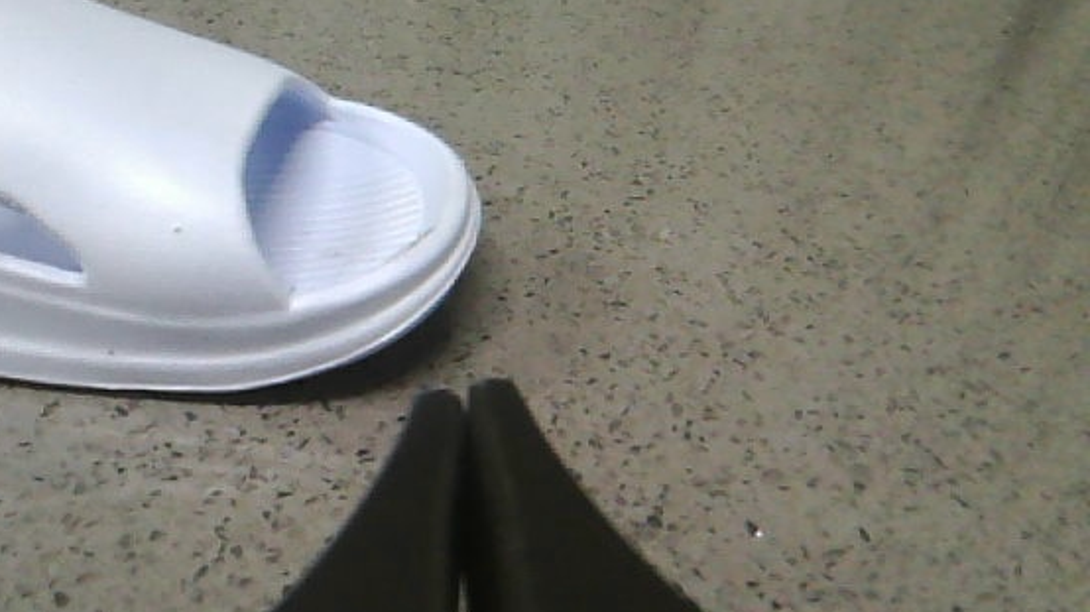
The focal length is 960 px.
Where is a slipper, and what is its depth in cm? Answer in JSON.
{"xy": [107, 217], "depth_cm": 17.8}
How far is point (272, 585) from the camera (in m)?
0.159
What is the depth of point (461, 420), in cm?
10.3
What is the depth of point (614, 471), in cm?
18.5
